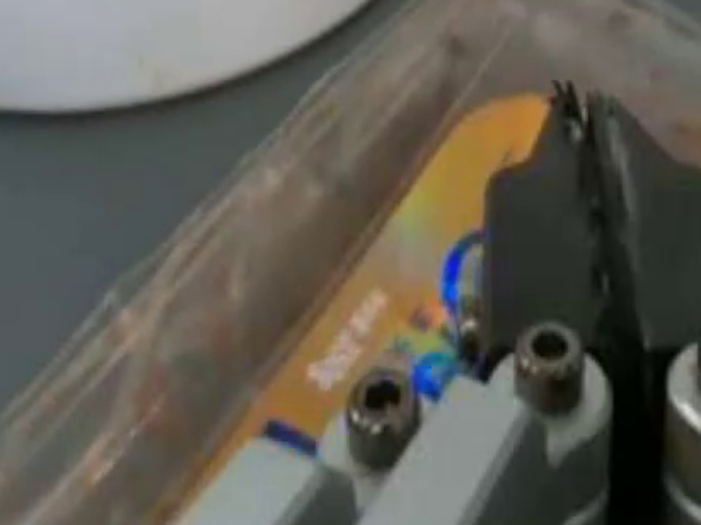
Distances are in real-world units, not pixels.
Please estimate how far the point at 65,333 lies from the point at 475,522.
13.8cm or so.
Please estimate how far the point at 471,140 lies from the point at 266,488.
9.1cm or so.
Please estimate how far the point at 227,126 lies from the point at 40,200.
4.4cm or so.
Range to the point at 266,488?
7.9cm.
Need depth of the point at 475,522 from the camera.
It's about 7.3cm away.
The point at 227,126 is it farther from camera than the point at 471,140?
Yes
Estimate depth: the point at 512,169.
That's 12.2cm.
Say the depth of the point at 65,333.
19.2cm.
